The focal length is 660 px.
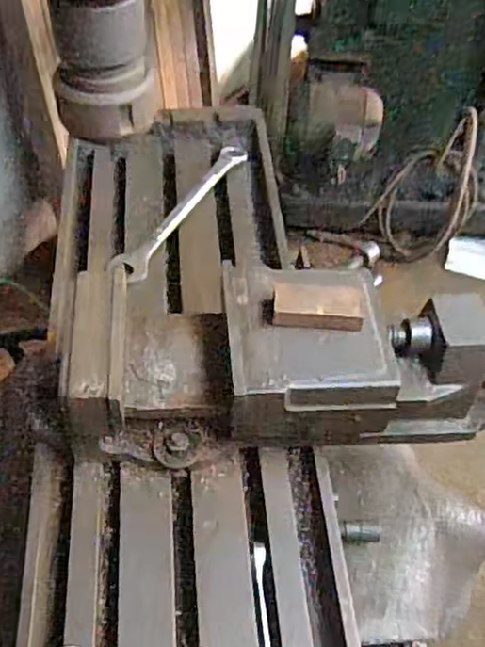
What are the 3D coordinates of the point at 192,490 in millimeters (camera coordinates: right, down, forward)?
(-44, 148, 558)

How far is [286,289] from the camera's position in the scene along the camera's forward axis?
1.847 feet

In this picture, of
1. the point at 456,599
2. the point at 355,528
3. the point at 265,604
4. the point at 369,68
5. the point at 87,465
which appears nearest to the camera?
the point at 265,604

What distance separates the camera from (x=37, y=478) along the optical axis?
55.5 cm

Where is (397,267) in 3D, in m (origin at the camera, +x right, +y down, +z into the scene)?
(0.483, -0.154, 2.211)

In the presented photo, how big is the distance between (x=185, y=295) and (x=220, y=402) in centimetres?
19.0

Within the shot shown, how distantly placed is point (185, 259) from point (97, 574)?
380 mm

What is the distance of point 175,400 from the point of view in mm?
553

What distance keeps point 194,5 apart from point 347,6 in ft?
1.541

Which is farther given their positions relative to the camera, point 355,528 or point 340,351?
point 355,528

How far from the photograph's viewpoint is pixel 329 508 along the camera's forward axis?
562 mm

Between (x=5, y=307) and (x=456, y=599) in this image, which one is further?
(x=5, y=307)

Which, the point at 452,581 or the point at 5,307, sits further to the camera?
the point at 5,307

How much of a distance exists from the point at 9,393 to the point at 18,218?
1226mm

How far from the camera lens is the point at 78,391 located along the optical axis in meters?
0.500

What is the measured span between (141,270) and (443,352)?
1.092ft

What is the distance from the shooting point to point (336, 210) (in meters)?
2.170

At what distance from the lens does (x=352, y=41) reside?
6.511 feet

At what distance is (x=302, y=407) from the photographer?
521mm

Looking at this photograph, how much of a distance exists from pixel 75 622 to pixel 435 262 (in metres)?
1.898

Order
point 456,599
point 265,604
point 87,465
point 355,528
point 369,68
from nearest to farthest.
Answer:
point 265,604, point 87,465, point 355,528, point 456,599, point 369,68

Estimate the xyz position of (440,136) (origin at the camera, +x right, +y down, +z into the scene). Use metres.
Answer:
(0.554, -0.510, 2.082)

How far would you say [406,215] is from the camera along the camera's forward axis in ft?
7.105
